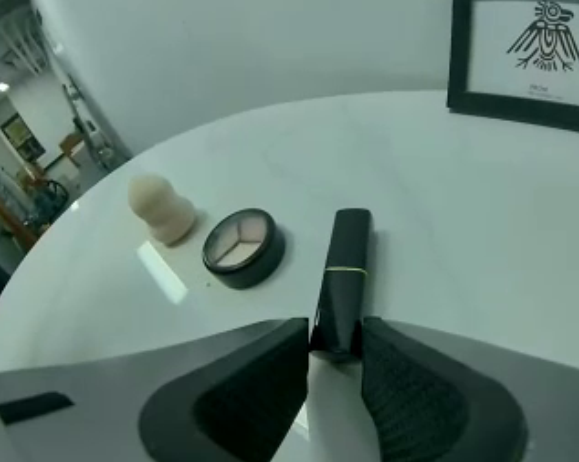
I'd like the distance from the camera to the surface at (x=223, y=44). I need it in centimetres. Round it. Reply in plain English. The depth of the surface at (x=223, y=44) is 41 cm.
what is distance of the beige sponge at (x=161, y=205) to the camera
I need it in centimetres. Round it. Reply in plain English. Judging by eye, the beige sponge at (x=161, y=205) is 20 cm from the camera.
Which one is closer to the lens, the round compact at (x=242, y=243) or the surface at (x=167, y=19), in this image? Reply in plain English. Between the round compact at (x=242, y=243) and the surface at (x=167, y=19), the lens is nearest to the round compact at (x=242, y=243).
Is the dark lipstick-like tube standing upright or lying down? Lying down.
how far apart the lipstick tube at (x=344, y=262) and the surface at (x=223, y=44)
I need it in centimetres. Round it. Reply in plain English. Measured in 3D, the distance from the lipstick tube at (x=344, y=262) to the surface at (x=223, y=44) is 45 cm.
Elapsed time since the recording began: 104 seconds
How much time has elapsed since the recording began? 104 seconds.
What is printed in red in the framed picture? The bird-like design is black, not red.
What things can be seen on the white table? A beige makeup sponge, a round compact, a dark lipstick-like tube and a framed picture are on the table.
